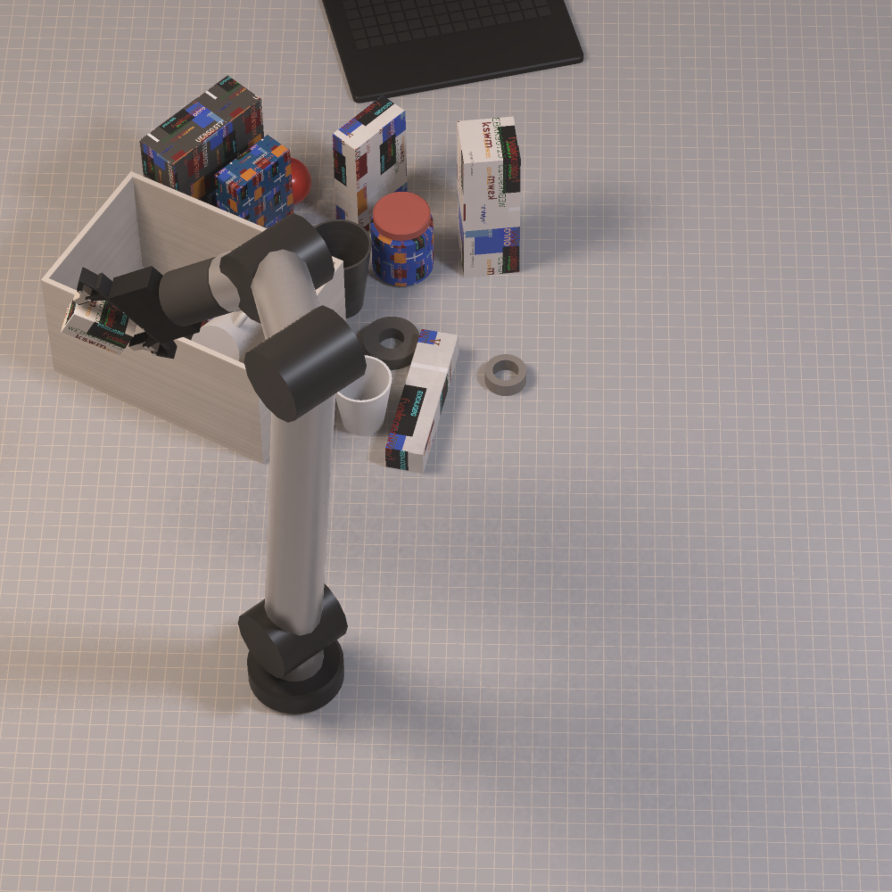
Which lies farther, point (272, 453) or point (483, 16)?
point (483, 16)

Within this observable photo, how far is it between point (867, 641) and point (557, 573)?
14.59 inches

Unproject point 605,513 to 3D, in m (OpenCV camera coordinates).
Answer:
(0.189, 0.080, 4.356)

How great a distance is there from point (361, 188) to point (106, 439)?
17.96 inches

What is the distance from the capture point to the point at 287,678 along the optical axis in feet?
13.66

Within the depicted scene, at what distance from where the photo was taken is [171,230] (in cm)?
450.7

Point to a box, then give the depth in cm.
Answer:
[99,325], 406.6 cm

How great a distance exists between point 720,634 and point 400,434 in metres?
0.46

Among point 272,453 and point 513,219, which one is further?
point 513,219

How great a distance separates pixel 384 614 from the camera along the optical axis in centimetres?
426.7

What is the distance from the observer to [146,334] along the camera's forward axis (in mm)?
4102

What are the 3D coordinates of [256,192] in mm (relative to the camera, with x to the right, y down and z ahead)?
(-232, -310, 4480)

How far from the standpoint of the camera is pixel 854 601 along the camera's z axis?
168.23 inches

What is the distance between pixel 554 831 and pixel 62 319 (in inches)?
34.74

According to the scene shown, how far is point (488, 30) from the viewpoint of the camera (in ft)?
15.87

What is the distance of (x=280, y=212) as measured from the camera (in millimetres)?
4550

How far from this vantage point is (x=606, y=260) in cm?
460.2

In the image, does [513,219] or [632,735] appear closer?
[632,735]

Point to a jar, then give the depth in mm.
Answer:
(402, 239), 4506 mm
